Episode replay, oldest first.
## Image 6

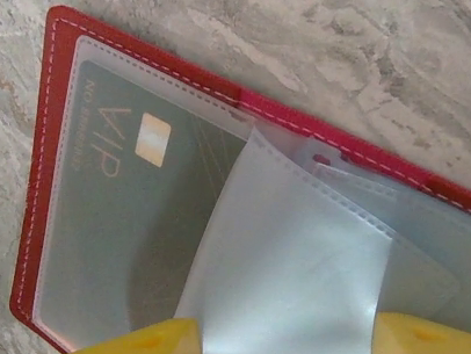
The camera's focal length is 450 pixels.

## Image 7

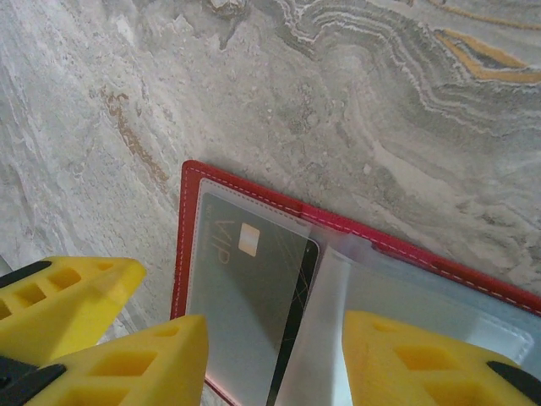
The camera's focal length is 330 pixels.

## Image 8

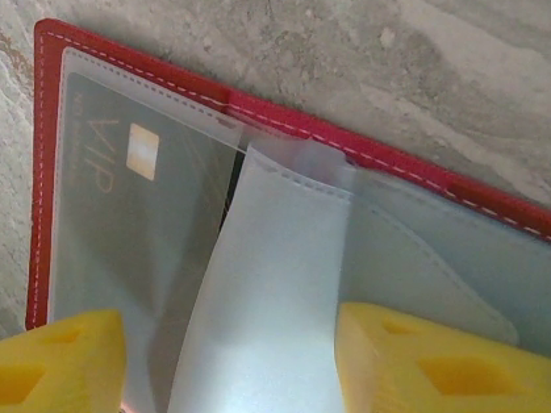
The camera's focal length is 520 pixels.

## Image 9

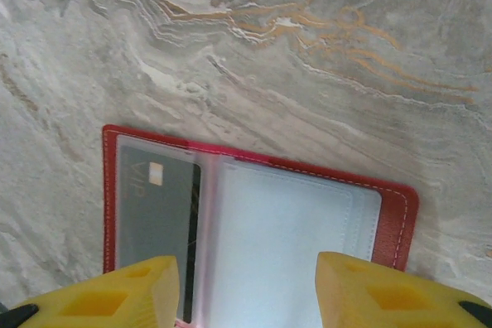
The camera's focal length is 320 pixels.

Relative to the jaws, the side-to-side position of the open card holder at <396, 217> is two inches to the right.
